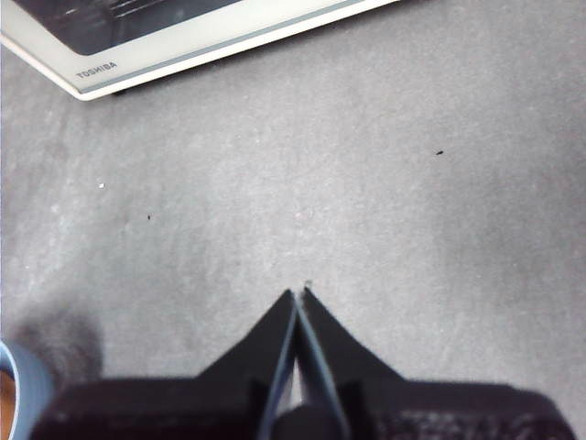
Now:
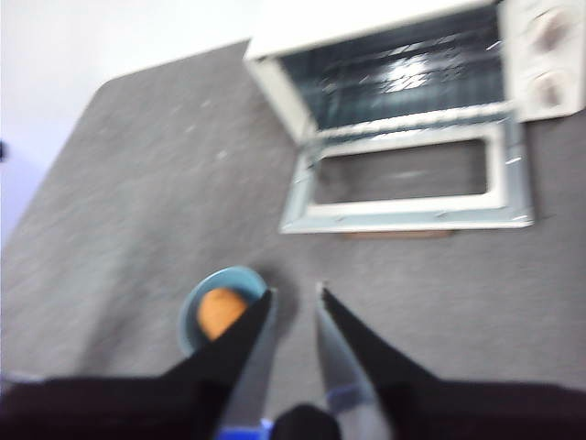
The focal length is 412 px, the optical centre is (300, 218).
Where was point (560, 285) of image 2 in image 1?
[471, 258]
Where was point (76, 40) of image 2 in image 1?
out of view
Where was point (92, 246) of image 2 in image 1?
out of view
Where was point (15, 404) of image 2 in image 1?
on the gripper
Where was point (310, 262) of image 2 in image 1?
[117, 284]
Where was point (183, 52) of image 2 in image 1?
out of view
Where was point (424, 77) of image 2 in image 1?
out of view
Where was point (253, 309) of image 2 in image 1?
on the gripper
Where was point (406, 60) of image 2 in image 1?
out of view
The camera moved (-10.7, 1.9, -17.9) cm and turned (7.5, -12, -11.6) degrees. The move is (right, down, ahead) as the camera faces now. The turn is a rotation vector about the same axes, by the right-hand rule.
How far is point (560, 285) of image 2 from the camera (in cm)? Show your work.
Match in image 1: (471, 258)
Lens distortion: small
With the camera's turn undone = (471, 258) rotated by (-7.5, 12, 11.6) degrees = (570, 370)
Disparity in y = 370 - 285 = 85 px
Pixels from centre = 370 - 218 = 152 px
Depth = (focal length * move down - pixels from centre * move ahead) / disparity = (412 * 1.9 - 152 * (-17.9)) / 85 = (782.8 - (-2720.8)) / 85 = 3503.6 / 85 = 41.2 cm
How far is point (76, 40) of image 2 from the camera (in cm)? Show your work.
Match in image 1: out of view, so can't triangulate
Estimated depth ≈ 102.2 cm
